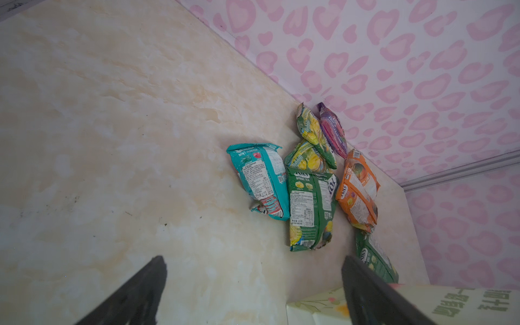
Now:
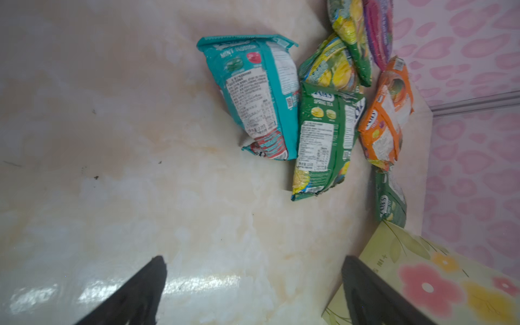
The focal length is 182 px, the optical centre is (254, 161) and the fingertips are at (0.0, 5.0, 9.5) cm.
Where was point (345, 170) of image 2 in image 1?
[330, 229]
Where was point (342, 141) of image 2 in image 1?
[321, 204]
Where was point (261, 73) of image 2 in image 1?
[261, 163]
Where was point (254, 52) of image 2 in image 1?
[257, 152]
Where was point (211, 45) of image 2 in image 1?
[233, 150]
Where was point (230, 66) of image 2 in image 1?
[244, 160]
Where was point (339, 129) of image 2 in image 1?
[317, 196]
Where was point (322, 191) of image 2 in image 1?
[315, 247]
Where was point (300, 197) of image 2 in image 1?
[297, 248]
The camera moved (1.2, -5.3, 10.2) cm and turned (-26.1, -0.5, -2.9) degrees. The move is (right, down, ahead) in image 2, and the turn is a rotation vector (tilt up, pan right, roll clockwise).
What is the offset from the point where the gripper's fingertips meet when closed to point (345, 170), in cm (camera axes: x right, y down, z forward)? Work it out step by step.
In image 1: (330, 229)
Lens distortion: small, but non-square pixels can throw off triangulation
Depth by eye ≈ 28.5 cm
Right of the camera ≈ 14.4 cm
Down from the camera ≈ 1.3 cm
Offset = (right, down, depth) - fingertips = (14.4, 1.3, 28.5) - (0.0, 5.0, 9.5) = (14.4, -3.7, 19.0) cm
Between the fingers? no
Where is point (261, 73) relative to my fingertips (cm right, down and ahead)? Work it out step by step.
In image 1: (261, 163)
Lens distortion: small
Corrected for the turn = (261, 163) rotated by (26.1, 0.5, 2.9) degrees = (266, 75)
Shift in x = 266 - 261 = 5 px, too small to triangulate
Depth by eye ≈ 18.6 cm
Right of the camera ≈ 0.7 cm
Down from the camera ≈ -8.4 cm
Offset = (right, down, depth) - fingertips = (0.7, -8.4, 18.6) - (0.0, 5.0, 9.5) = (0.7, -13.4, 9.1) cm
Between the fingers? no
